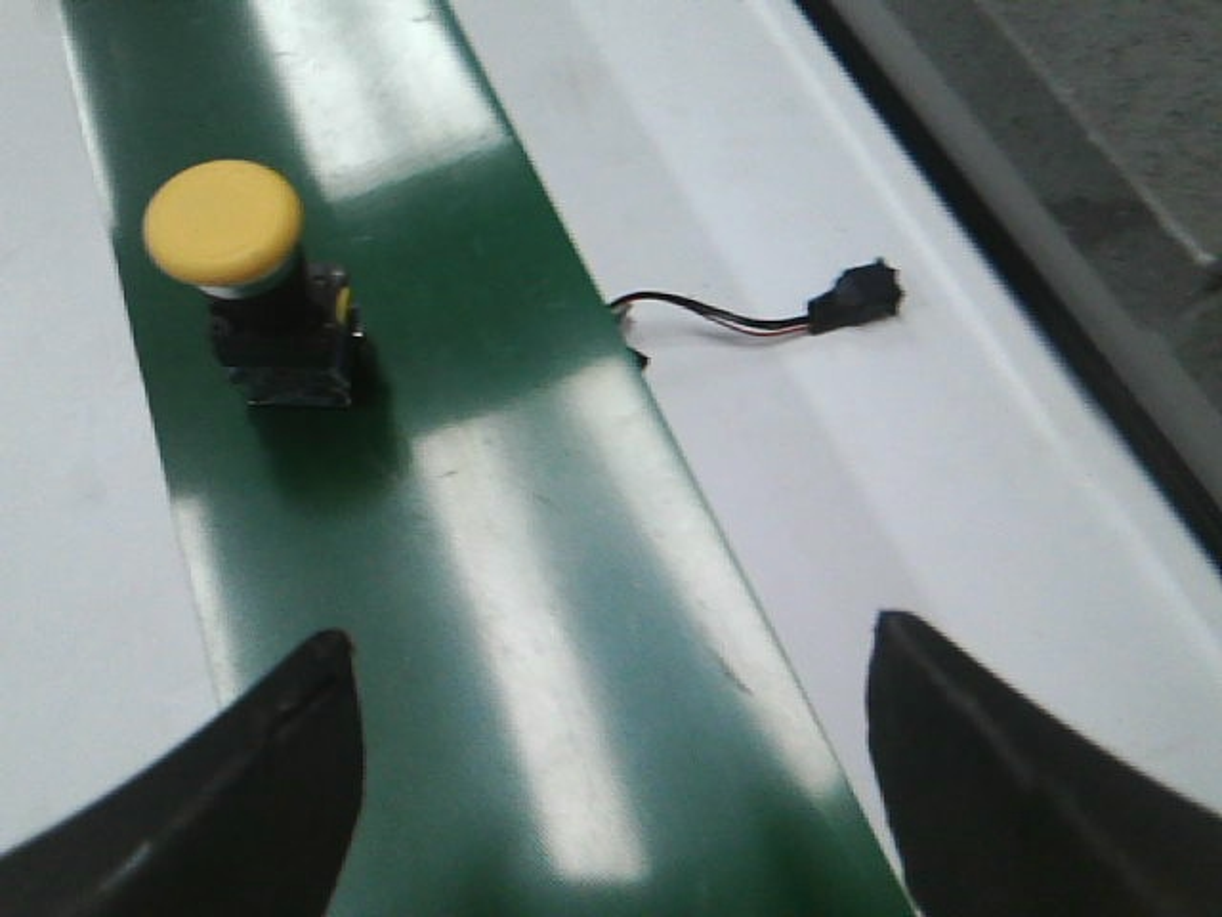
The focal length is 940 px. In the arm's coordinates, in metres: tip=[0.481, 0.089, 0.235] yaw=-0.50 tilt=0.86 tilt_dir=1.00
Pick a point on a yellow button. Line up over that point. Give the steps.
Yellow button: at (222, 224)
Spot straight below the gripper: (586, 826)
Gap right in the picture ≈ -0.086 m
Gap up in the picture ≈ 0.117 m
Picture right, in the arm's axes = (cos(yaw), sin(yaw)) = (cos(-0.50), sin(-0.50)) = (0.878, -0.479)
Picture up, in the arm's axes = (-sin(yaw), cos(yaw)) = (0.479, 0.878)
Move = gap right · picture right + gap up · picture up = -0.086 · (0.878, -0.479) + 0.117 · (0.479, 0.878) = (-0.019, 0.144) m
Target = tip + move = (0.481, 0.089) + (-0.019, 0.144) = (0.462, 0.233) m
Distance to move = √((-0.019)² + 0.144²) = 0.145 m
Lined up before moving (within 0.02 m)? 0.145 ≥ 0.02, so no
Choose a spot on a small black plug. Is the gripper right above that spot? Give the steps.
Small black plug: at (867, 295)
Spot straight below the gripper: (586, 826)
Gap right in the picture ≈ 0.116 m
Gap up in the picture ≈ 0.206 m
Picture right, in the arm's axes = (cos(yaw), sin(yaw)) = (cos(-0.50), sin(-0.50)) = (0.878, -0.479)
Picture up, in the arm's axes = (-sin(yaw), cos(yaw)) = (0.479, 0.878)
Move = gap right · picture right + gap up · picture up = 0.116 · (0.878, -0.479) + 0.206 · (0.479, 0.878) = (0.201, 0.125) m
Target = tip + move = (0.481, 0.089) + (0.201, 0.125) = (0.682, 0.214) m
Distance to move = √(0.201² + 0.125²) = 0.237 m
Lined up (within 0.02 m)? 0.237 ≥ 0.02, so no
